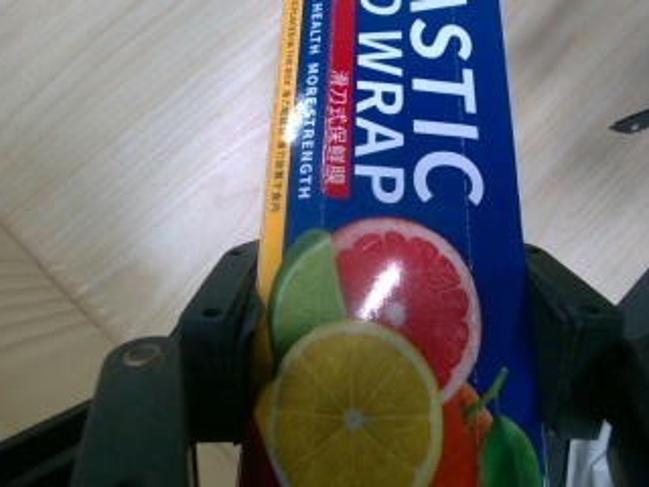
Could you estimate how far point (53, 327) is from the camera, in millimetres? Roughly is fine.
Answer:
About 229 mm.
I'd like the distance from the camera to point (574, 126). Answer in millimetres. Roughly is fine.
Answer:
About 311 mm.
If I'm looking through this camera, how far away is the plastic wrap box at (386, 305), in millimetres? Roughly is fine.
Answer:
About 82 mm.
